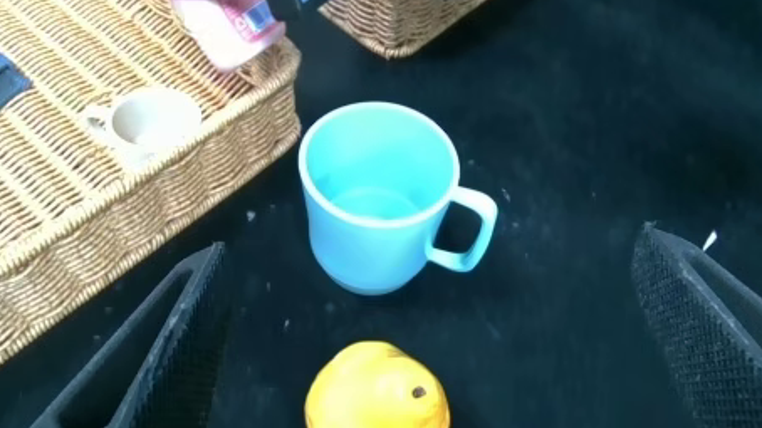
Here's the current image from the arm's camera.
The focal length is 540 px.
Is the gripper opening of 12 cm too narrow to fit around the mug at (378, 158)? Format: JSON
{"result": false}

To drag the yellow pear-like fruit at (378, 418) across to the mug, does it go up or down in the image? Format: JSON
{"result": "up"}

